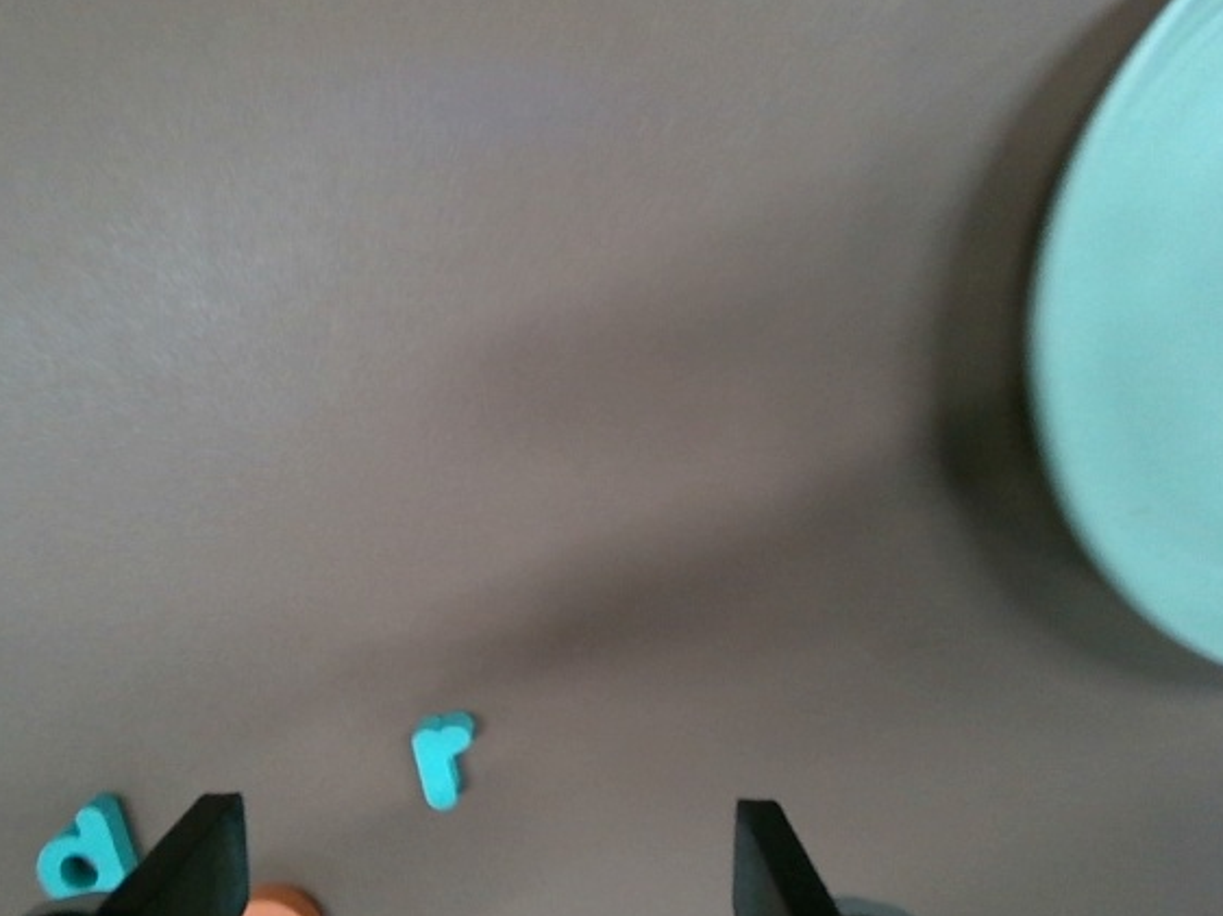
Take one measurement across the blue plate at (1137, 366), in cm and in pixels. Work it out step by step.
Real size: about 12.7 cm
Edge pixels: (1137, 46), (1137, 605)
Size in the image = 605 - 46 = 559 px
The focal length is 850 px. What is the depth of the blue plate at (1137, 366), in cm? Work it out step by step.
Distance from the camera = focal length * real size / size in the image = 850 * 12.7 / 559 = 19.3 cm
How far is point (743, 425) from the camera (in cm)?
21.9
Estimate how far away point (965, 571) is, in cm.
22.9
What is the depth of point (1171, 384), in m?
0.210
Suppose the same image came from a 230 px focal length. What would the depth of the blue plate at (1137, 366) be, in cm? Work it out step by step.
Distance from the camera = focal length * real size / size in the image = 230 * 12.7 / 559 = 5.2 cm
